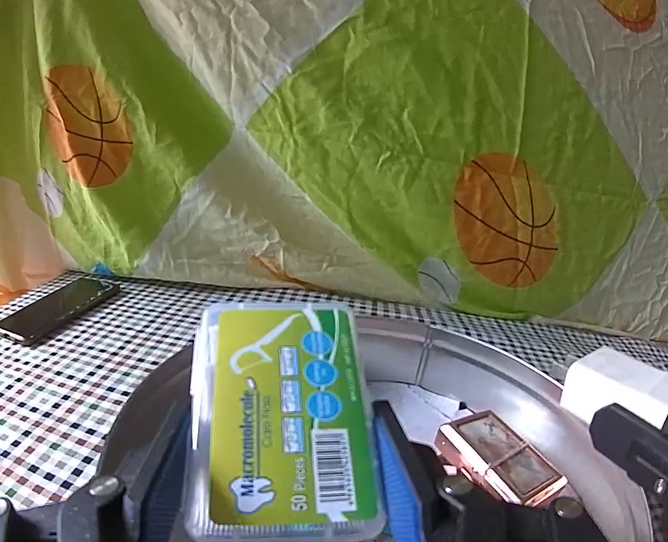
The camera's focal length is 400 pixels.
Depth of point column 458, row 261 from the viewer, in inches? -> 18.0 in
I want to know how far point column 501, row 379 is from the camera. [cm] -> 25.5 cm
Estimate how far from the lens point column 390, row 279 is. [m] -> 0.483 m
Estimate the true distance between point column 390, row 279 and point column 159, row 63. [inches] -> 15.1 in
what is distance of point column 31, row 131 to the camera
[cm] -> 38.3 cm
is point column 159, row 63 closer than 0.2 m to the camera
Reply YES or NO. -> NO
